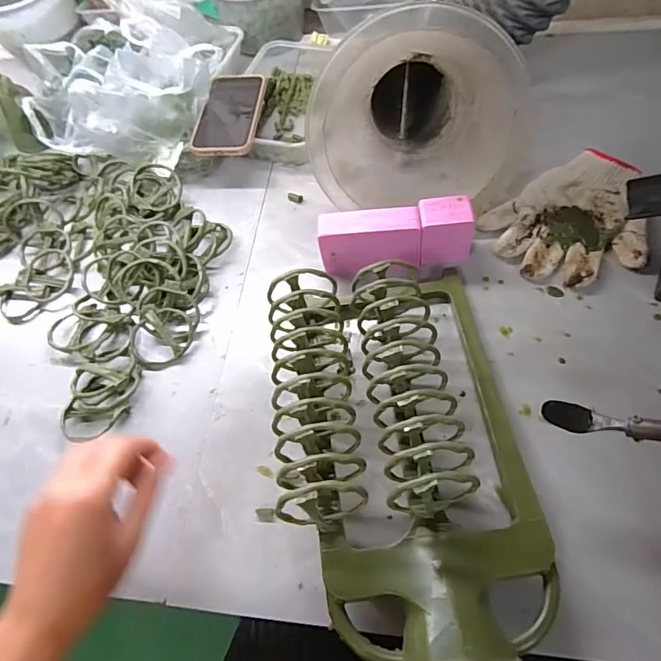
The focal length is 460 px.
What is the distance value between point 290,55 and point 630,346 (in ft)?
2.075

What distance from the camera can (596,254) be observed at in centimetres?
49.4

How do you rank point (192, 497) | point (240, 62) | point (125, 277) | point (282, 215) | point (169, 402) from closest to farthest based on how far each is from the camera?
point (192, 497)
point (169, 402)
point (125, 277)
point (282, 215)
point (240, 62)

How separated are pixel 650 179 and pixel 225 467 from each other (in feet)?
1.688

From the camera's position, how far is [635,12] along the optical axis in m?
0.749

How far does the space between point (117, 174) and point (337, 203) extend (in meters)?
0.328

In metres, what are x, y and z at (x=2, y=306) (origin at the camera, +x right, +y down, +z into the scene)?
(-0.399, -0.030, 0.570)

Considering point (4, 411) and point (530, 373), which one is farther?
point (4, 411)

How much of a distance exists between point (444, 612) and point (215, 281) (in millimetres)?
408

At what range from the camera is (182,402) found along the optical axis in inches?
18.90

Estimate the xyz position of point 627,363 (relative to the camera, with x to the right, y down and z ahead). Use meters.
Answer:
(0.292, 0.032, 0.447)

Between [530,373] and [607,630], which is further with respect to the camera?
[530,373]

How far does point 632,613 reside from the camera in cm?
34.7

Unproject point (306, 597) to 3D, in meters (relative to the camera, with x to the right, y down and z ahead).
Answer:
(-0.019, 0.219, 0.379)

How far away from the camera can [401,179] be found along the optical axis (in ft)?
1.919

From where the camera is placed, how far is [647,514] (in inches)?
14.95

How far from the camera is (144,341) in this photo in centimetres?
52.3

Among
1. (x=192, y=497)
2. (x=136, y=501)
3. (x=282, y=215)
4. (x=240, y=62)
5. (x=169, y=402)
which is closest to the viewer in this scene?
(x=136, y=501)

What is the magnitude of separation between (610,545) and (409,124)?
54.2 centimetres

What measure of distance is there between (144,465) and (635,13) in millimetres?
979

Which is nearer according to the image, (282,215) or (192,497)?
(192,497)

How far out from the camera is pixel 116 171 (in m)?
0.643

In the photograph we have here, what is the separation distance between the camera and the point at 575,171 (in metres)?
0.544
